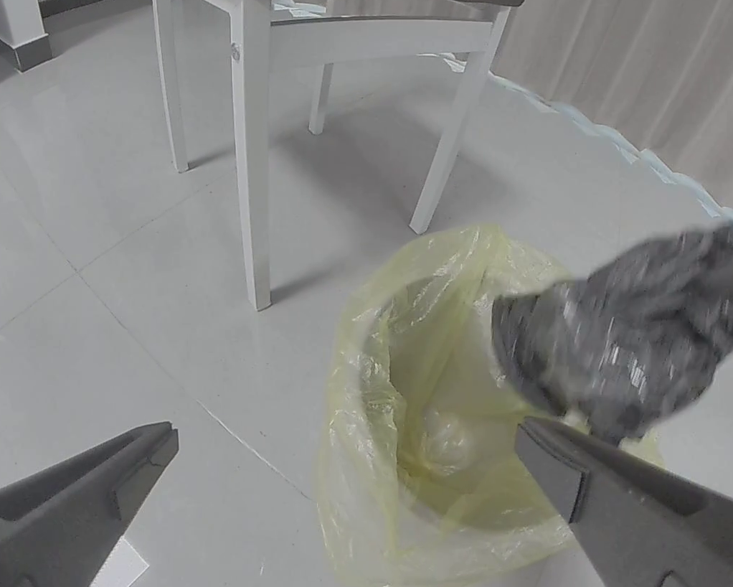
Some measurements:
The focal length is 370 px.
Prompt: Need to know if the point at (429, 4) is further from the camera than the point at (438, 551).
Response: yes

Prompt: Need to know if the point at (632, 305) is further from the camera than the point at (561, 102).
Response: no

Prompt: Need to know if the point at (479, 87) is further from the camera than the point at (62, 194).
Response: no

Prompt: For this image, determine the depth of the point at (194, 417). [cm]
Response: 43.4

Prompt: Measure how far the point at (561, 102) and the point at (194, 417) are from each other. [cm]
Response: 155.2

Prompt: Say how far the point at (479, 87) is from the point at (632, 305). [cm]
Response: 42.9

